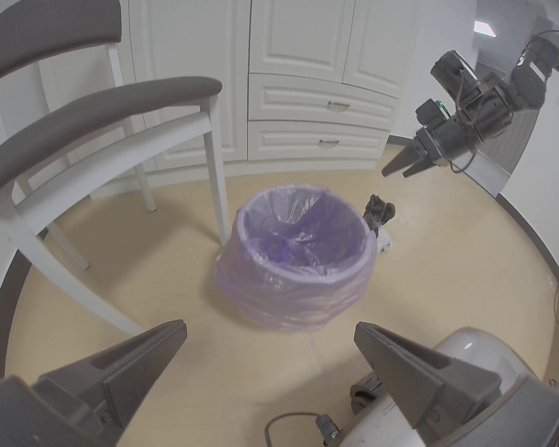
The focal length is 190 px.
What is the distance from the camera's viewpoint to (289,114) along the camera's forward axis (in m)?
0.724

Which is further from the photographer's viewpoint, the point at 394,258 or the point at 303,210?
the point at 394,258

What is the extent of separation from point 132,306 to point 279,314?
0.403 m

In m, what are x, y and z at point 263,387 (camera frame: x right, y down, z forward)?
(-0.028, 0.333, 0.296)

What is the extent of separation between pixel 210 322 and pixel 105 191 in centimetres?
80.7

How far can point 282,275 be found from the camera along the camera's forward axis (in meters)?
0.232

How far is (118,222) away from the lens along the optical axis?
22.52 inches

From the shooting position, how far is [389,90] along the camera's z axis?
2.439ft

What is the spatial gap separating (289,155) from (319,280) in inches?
29.62

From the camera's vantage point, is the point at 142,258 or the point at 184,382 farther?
the point at 142,258

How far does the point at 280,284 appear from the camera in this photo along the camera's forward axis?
0.233 meters

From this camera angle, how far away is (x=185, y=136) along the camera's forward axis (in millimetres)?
264

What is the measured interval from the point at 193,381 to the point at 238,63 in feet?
3.046

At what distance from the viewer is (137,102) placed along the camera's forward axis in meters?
0.154

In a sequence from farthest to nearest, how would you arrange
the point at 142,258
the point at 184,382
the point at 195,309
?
1. the point at 142,258
2. the point at 195,309
3. the point at 184,382

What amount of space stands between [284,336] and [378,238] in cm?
41.6

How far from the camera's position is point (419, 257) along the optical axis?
0.603 meters

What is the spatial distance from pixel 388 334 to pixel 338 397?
15.43 inches

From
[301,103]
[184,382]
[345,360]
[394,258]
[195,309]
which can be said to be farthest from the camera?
[301,103]

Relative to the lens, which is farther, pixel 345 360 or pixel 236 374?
pixel 345 360

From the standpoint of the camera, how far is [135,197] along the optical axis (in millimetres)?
689

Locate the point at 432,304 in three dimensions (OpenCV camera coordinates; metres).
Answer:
(0.493, 0.249, 0.464)

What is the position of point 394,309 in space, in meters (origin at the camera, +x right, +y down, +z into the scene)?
(0.327, 0.237, 0.450)
